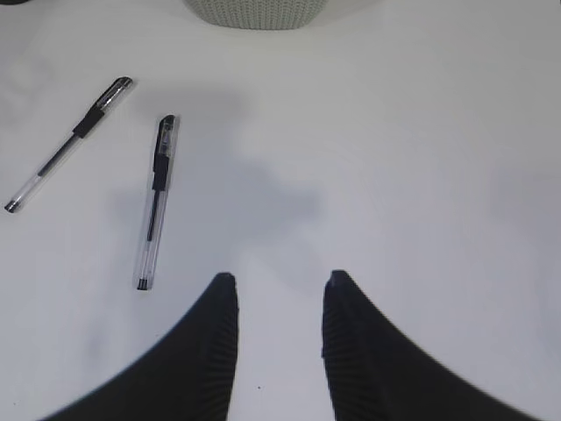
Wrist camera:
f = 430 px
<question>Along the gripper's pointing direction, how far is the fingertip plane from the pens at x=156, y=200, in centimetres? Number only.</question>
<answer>23.2</answer>
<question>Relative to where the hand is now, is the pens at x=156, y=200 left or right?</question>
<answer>left</answer>
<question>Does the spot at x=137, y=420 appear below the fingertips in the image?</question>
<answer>yes</answer>
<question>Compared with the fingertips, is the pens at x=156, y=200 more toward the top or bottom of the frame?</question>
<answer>top</answer>
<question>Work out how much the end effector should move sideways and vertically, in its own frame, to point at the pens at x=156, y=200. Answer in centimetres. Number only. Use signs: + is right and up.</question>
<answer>(-9.9, -8.2)</answer>
